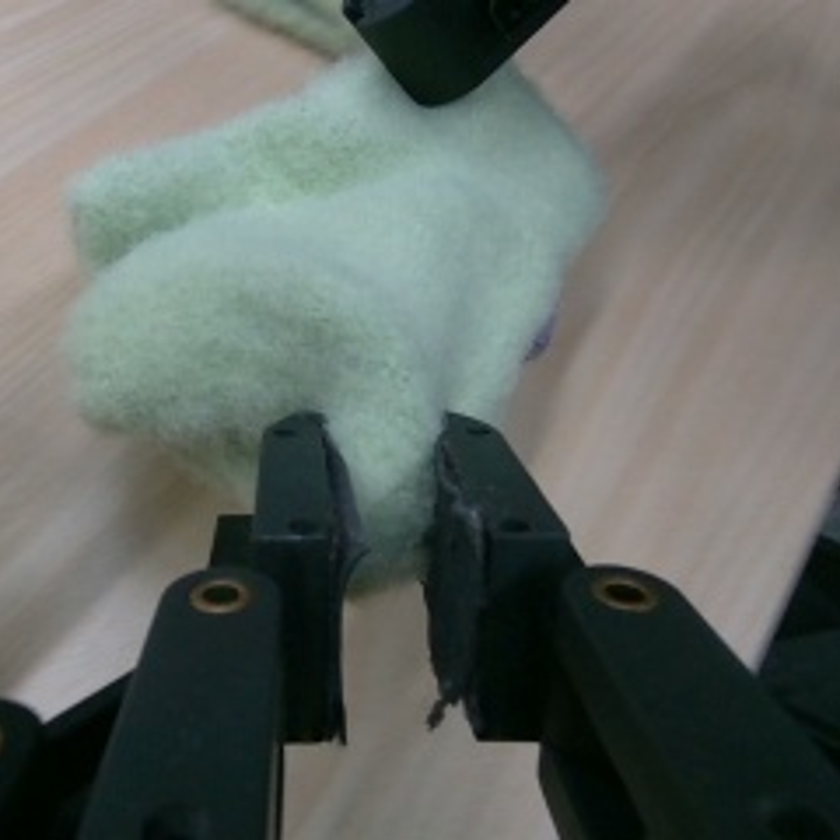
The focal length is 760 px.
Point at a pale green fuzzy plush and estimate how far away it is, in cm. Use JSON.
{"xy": [327, 250], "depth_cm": 9.6}
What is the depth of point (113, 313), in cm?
9.3
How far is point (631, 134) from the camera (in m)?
0.207
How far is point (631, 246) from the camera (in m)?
0.186
